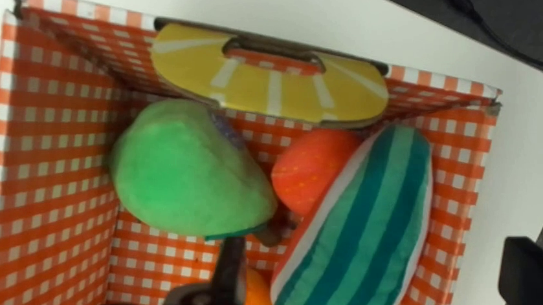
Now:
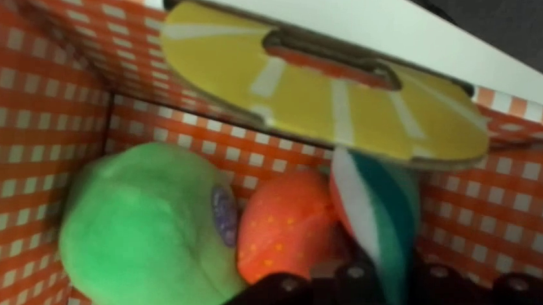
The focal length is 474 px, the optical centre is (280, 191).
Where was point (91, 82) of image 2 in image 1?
[113, 83]
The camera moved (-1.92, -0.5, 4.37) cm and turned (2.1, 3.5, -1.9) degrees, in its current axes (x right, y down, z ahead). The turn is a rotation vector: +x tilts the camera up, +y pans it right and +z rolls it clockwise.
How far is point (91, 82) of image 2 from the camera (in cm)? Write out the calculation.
In image 1: (113, 83)
Lens distortion: small
With the camera's turn undone = (113, 83) rotated by (-2.1, -3.5, 1.9) degrees = (85, 93)
Disparity in y = 93 - 82 = 11 px
Pixels from centre = 93 - 191 = -98 px
Depth = (focal length * move down - pixels from centre * move ahead) / disparity = (474 * (-0.5) - (-98) * 4.37) / 11 = (-237 - (-428.26)) / 11 = 191.26 / 11 = 17.4 cm
